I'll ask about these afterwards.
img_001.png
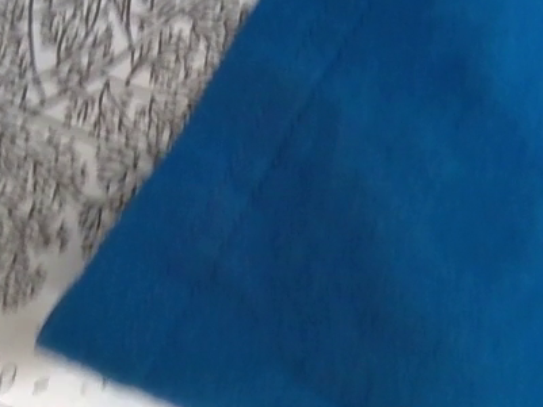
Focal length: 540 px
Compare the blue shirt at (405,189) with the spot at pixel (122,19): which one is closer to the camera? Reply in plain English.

Of the blue shirt at (405,189) and the spot at pixel (122,19), nearest the camera position is the spot at pixel (122,19).

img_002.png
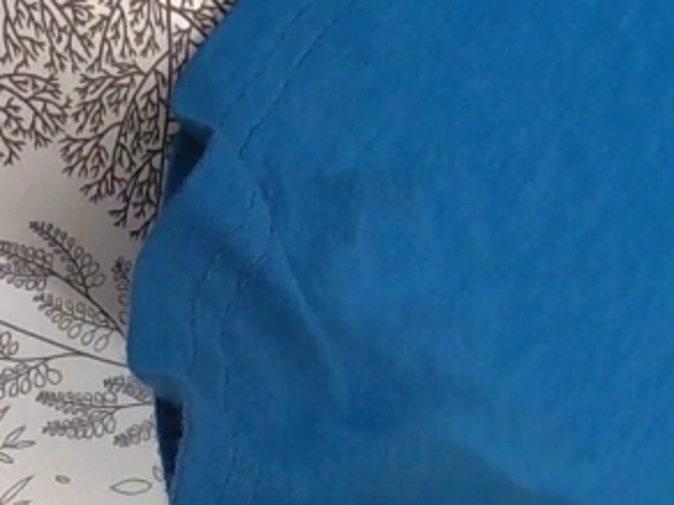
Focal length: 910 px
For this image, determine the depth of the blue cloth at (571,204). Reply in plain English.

The range from the camera to the blue cloth at (571,204) is 25.1 centimeters.

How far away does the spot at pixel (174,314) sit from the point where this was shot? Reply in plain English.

From the viewpoint of this photo, the spot at pixel (174,314) is 17.3 centimeters away.

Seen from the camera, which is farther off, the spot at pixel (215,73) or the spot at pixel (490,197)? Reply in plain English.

Seen from the camera, of the spot at pixel (215,73) and the spot at pixel (490,197) the further one is the spot at pixel (490,197).

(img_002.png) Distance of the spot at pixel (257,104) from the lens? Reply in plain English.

The estimated depth of the spot at pixel (257,104) from the camera is 17.2 centimeters.

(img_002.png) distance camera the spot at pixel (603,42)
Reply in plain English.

The distance from the camera to the spot at pixel (603,42) is 23.8 centimeters.

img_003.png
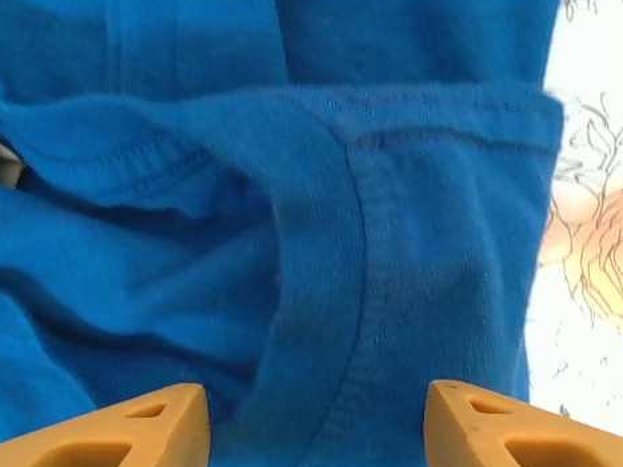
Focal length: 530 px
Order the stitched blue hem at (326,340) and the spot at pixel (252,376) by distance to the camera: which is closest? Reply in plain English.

Measured from the camera, the closer of the stitched blue hem at (326,340) and the spot at pixel (252,376) is the stitched blue hem at (326,340).

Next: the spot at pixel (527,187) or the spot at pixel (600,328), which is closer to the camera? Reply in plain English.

Between the spot at pixel (600,328) and the spot at pixel (527,187), the nearer to the camera turns out to be the spot at pixel (527,187).

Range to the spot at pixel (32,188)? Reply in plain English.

The distance from the camera to the spot at pixel (32,188) is 13.4 centimeters.

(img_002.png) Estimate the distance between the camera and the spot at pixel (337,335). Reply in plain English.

From the lens, the spot at pixel (337,335) is about 20.5 centimeters away.

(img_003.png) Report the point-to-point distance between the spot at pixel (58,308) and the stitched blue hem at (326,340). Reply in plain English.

The distance from the spot at pixel (58,308) to the stitched blue hem at (326,340) is 6.8 centimeters.

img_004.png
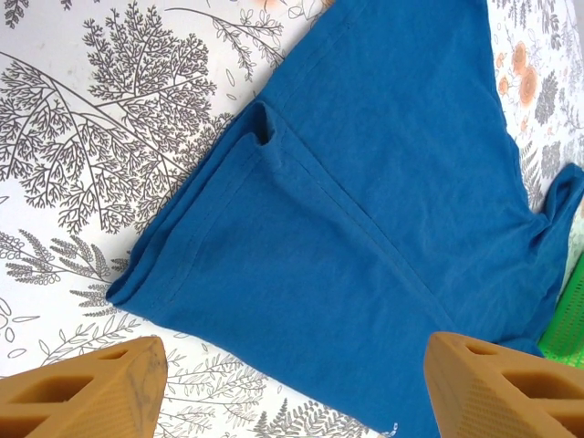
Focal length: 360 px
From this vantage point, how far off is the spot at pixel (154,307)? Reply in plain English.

The range from the camera to the spot at pixel (154,307) is 17.6 centimeters.

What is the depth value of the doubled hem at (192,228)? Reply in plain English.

The distance from the camera to the doubled hem at (192,228) is 18.6 centimeters.

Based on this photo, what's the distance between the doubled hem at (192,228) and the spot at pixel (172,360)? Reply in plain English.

As the crow flies, the doubled hem at (192,228) to the spot at pixel (172,360) is 8.0 centimeters.

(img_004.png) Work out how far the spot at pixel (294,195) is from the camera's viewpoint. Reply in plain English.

The spot at pixel (294,195) sits 21.8 centimeters from the camera.

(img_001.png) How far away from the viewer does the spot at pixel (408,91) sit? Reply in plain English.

From the lens, the spot at pixel (408,91) is about 11.7 centimeters away.

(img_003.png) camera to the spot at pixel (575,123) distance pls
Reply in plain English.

The estimated depth of the spot at pixel (575,123) from the camera is 13.1 centimeters.

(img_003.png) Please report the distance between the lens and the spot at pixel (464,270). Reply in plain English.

The camera sees the spot at pixel (464,270) at a depth of 9.3 centimeters.

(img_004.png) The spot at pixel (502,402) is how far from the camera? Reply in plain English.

The distance from the camera to the spot at pixel (502,402) is 6.2 centimeters.

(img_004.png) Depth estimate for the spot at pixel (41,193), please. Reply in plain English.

The depth of the spot at pixel (41,193) is 15.0 centimeters.

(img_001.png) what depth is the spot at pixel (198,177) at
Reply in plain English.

The spot at pixel (198,177) appears at a camera distance of 10.6 centimeters.

